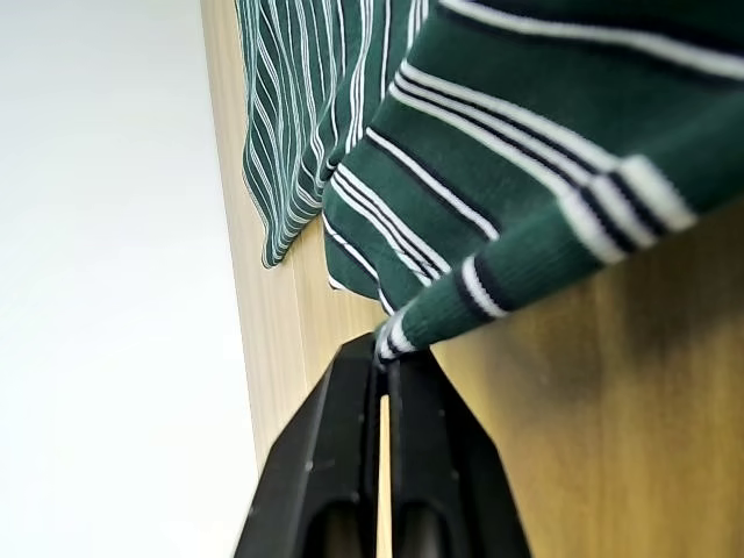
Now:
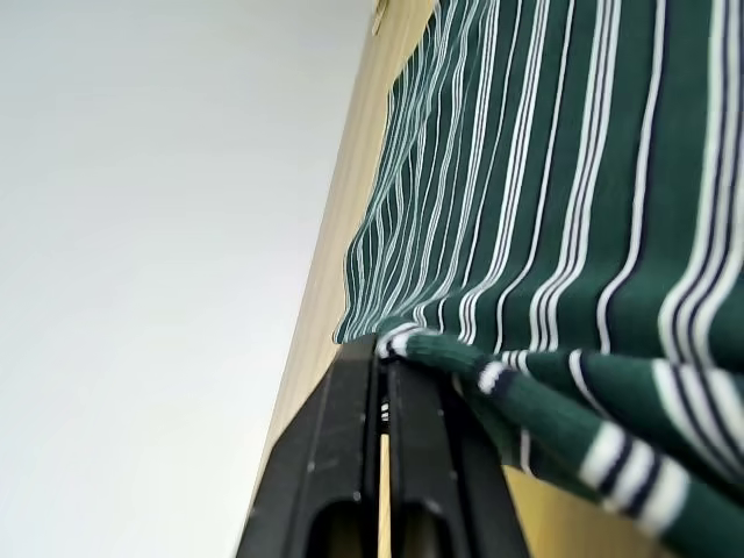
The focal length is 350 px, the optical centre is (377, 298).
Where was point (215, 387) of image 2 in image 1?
[166, 374]
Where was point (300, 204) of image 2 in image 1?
[181, 156]
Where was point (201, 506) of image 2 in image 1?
[200, 487]
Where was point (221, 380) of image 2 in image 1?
[170, 366]
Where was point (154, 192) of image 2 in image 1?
[5, 190]
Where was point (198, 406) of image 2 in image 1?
[155, 398]
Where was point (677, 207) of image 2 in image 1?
moved
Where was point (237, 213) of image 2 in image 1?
[112, 186]
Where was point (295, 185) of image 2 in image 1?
[167, 137]
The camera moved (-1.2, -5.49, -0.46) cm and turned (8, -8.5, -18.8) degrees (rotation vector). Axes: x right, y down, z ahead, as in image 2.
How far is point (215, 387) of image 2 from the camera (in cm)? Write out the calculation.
In image 1: (166, 374)
Lens distortion: small
Without the rotation = (166, 374) rotated by (-8, 8.5, 18.8) degrees = (207, 357)
Disparity in y = 357 - 387 = -30 px
Pixels from centre = 357 - 298 = 59 px
Depth = (focal length · move down - pixels from centre · move ahead) / disparity = (350 · (-5.49) - 59 · (-0.46)) / (-30) = (-1921.5 - (-27.14)) / (-30) = -1894.36 / (-30) = 63.1 cm
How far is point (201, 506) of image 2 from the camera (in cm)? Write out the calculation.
In image 1: (200, 487)
Lens distortion: small
Without the rotation = (200, 487) rotated by (-8, 8.5, 18.8) degrees = (192, 476)
Disparity in y = 476 - 506 = -30 px
Pixels from centre = 476 - 298 = 178 px
Depth = (focal length · move down - pixels from centre · move ahead) / disparity = (350 · (-5.49) - 178 · (-0.46)) / (-30) = (-1921.5 - (-81.88)) / (-30) = -1839.62 / (-30) = 61.3 cm
